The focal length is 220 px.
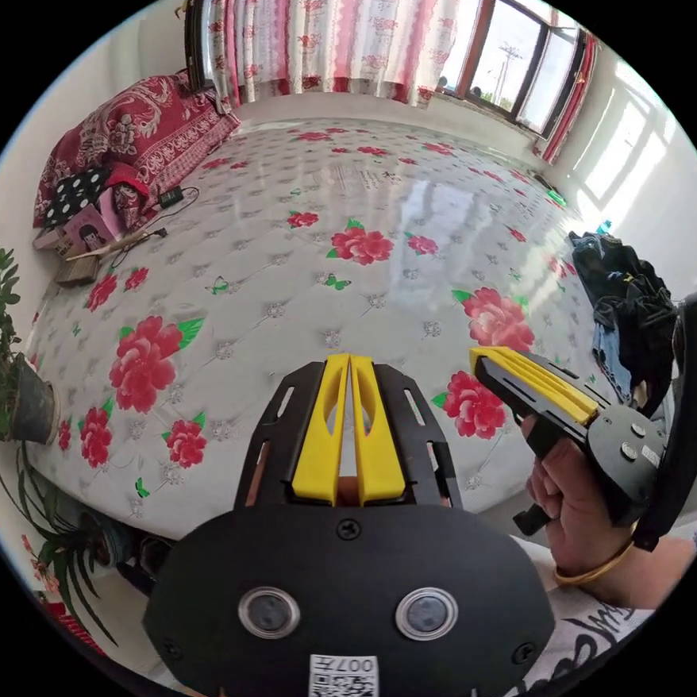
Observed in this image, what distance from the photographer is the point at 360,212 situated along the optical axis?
0.592 meters

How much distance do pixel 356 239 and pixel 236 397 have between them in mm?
457

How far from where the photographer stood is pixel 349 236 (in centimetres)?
53.6

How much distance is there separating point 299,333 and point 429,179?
0.908 m

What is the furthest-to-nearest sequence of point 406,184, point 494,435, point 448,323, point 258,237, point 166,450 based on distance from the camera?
point 406,184 > point 258,237 > point 448,323 > point 494,435 > point 166,450

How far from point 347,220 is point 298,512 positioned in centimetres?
65.7

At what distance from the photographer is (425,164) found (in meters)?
0.864

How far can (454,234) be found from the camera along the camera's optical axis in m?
0.588

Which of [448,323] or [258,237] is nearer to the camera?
[448,323]

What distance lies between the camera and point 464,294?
47.9 cm

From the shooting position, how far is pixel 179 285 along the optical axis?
0.435 m

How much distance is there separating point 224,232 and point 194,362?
387 mm

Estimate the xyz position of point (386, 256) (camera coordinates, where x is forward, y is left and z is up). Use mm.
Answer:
(512, -91, 226)

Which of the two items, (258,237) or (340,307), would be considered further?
(258,237)

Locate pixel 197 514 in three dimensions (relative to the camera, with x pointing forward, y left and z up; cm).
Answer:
(24.5, 24.7, -26.5)

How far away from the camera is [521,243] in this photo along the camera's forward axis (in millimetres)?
638

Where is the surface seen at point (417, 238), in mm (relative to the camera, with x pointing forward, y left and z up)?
(557, -190, 305)

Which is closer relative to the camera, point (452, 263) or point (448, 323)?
point (448, 323)

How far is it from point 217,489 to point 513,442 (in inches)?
21.05

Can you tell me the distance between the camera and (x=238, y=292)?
436 millimetres

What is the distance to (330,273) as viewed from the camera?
0.473m

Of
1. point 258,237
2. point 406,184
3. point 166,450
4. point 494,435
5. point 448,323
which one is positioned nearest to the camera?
point 166,450

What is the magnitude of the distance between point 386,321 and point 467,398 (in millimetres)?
215
